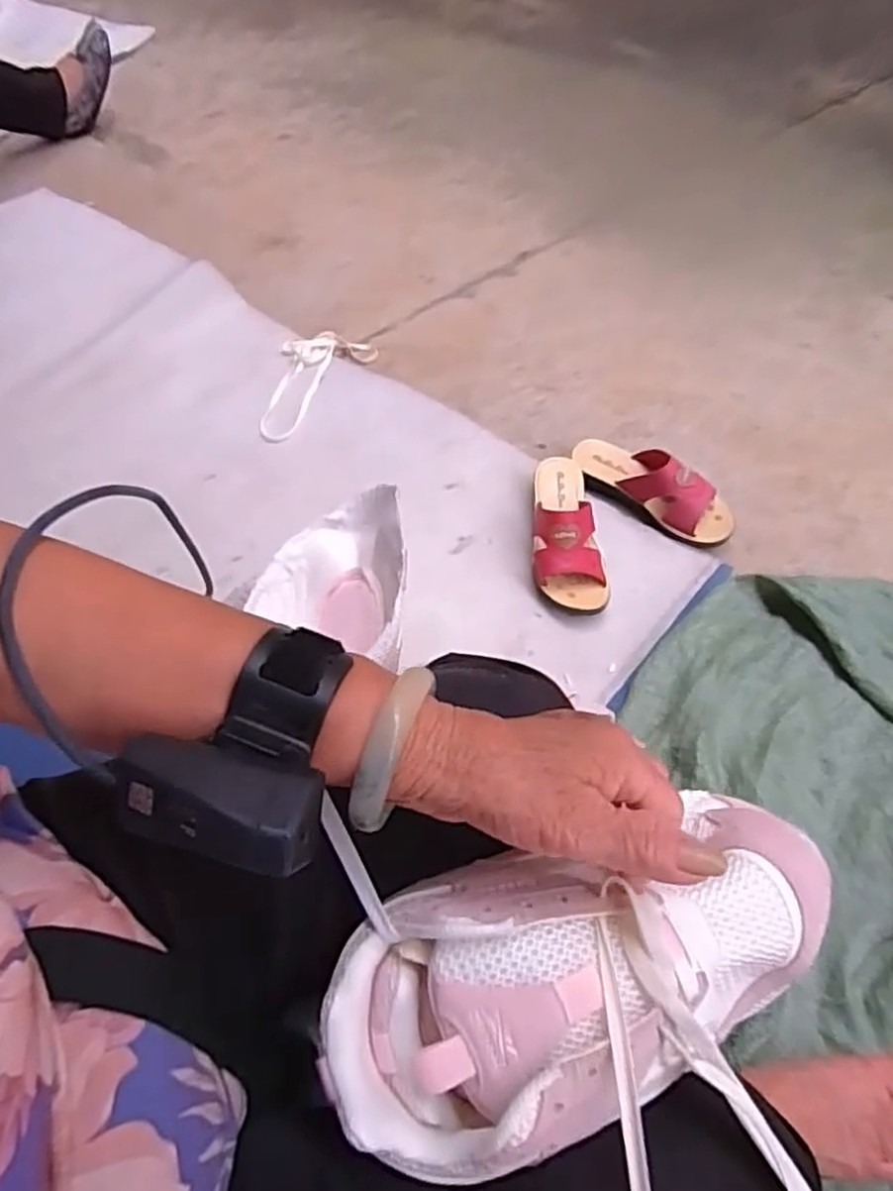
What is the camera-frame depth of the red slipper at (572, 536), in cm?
91.8
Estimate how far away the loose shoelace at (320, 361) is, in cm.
115.4
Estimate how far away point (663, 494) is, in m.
0.92
